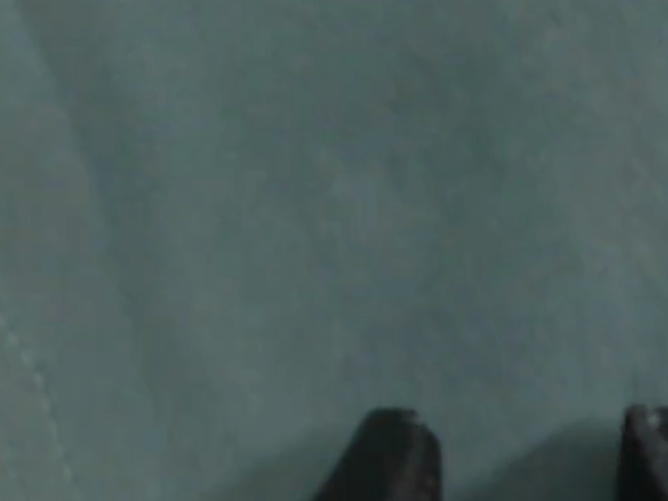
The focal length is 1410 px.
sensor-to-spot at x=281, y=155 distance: 5.6 inches
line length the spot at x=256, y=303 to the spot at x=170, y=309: 0.4 inches
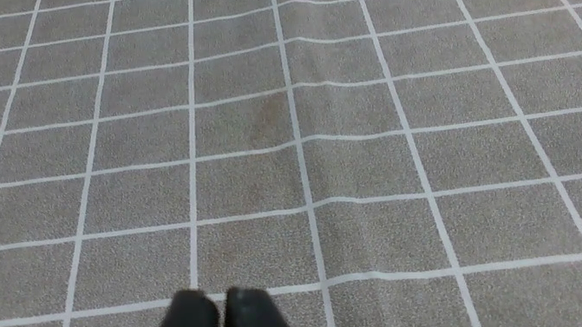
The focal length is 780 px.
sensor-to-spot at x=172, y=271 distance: 11.8 inches
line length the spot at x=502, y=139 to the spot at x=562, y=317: 3.6 inches
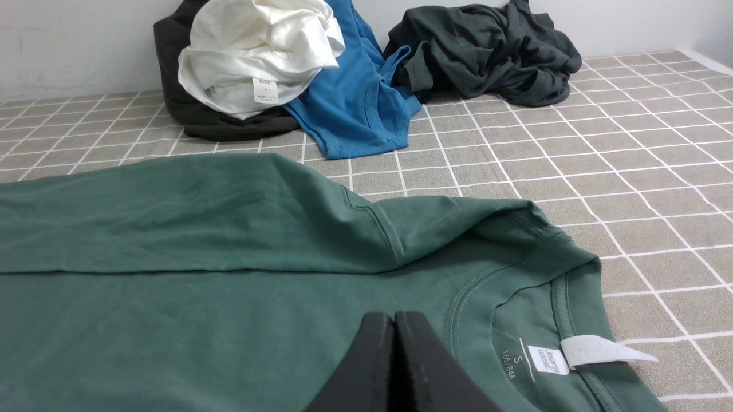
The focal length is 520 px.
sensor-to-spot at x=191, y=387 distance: 11.8 inches
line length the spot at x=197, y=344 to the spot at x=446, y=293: 6.5 inches
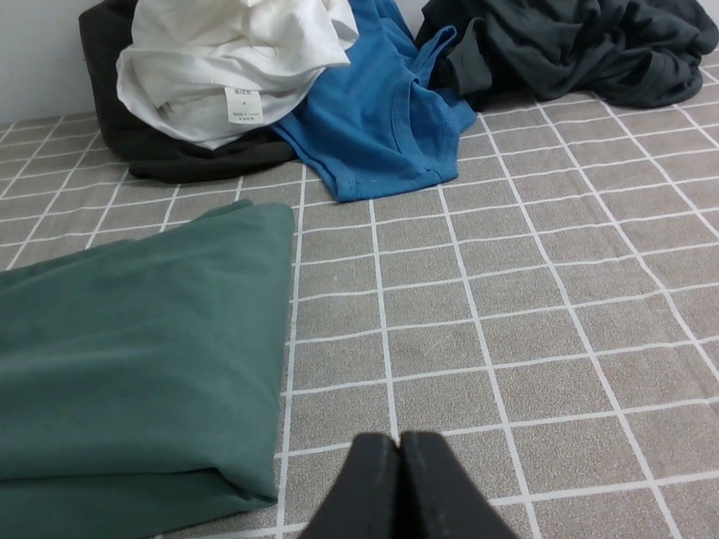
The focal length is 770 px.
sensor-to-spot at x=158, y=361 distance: 12.4 inches
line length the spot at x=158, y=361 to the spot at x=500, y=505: 5.8 inches
